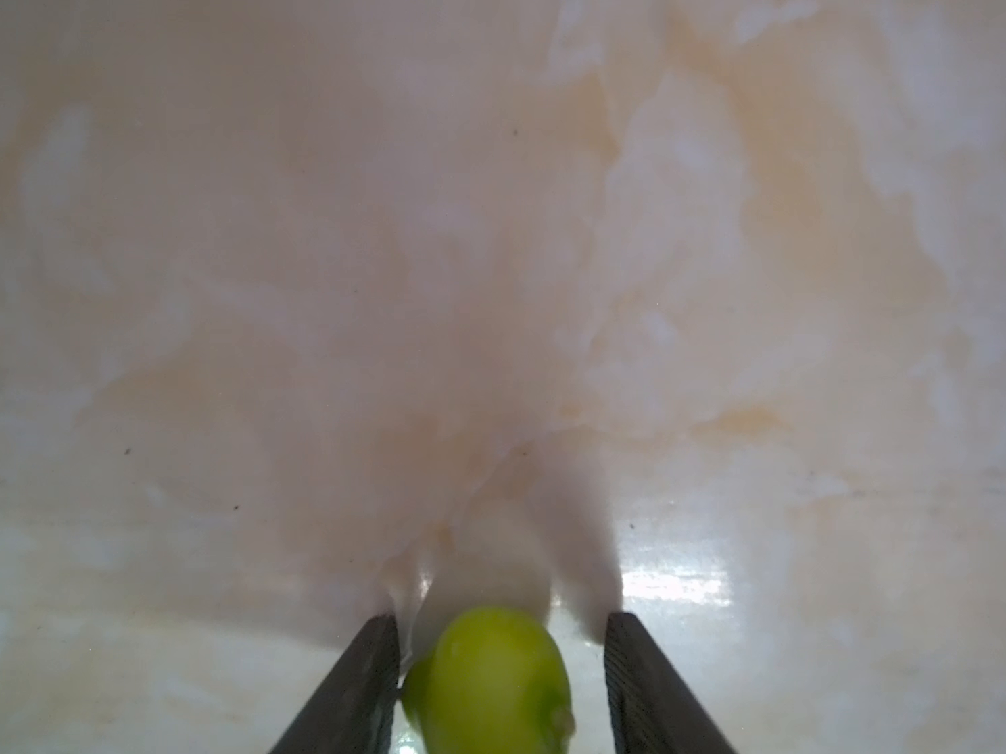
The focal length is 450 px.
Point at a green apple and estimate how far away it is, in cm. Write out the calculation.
Position in the image: (485, 696)
Edge pixels: (425, 748), (567, 678)
Size in pixels = sqrt((567 - 425)^2 + (748 - 678)^2) = 158 px
Real size: about 2.8 cm
Depth = focal length * real size / size in pixels = 450 * 2.8 / 158 = 8.0 cm
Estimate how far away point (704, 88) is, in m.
0.072
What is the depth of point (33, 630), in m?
0.094
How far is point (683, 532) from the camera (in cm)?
9.3
